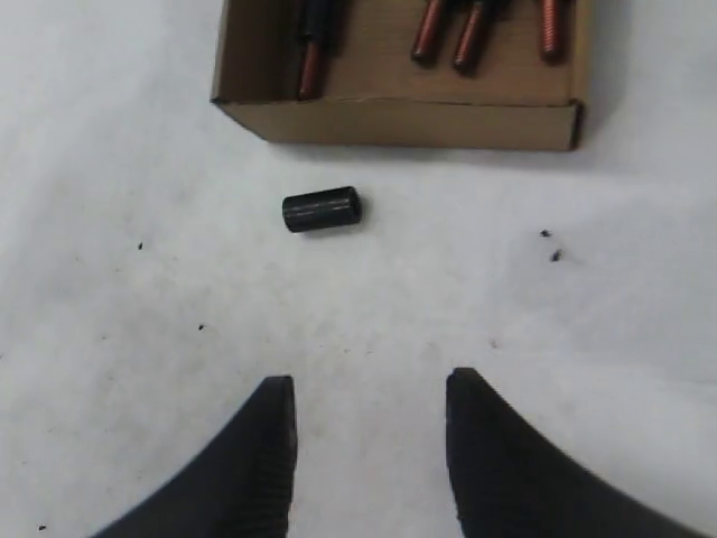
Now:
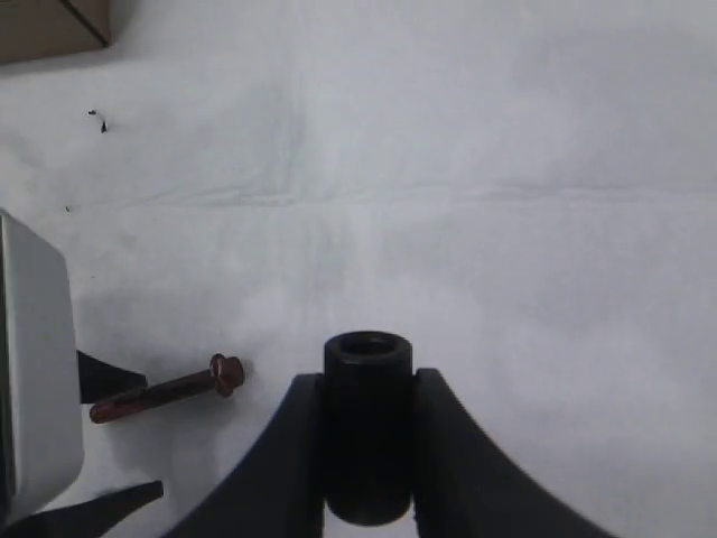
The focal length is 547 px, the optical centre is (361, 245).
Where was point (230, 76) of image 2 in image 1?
out of view
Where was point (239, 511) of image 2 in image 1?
on the gripper
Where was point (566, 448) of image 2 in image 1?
out of view
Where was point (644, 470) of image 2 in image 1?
out of view
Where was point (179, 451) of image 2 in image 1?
out of view
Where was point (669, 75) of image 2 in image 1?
out of view
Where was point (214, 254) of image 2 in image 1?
[674, 468]
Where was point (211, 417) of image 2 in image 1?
out of view
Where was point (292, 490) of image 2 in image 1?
on the gripper
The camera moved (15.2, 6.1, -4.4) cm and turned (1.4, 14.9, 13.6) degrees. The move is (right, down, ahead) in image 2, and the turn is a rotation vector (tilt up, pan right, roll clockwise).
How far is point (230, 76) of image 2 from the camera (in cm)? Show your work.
In image 1: out of view, so can't triangulate
Depth by eye ≈ 28.8 cm
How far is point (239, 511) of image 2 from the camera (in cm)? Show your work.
In image 1: it moves with the camera, so can't triangulate
Depth by eye ≈ 7.1 cm
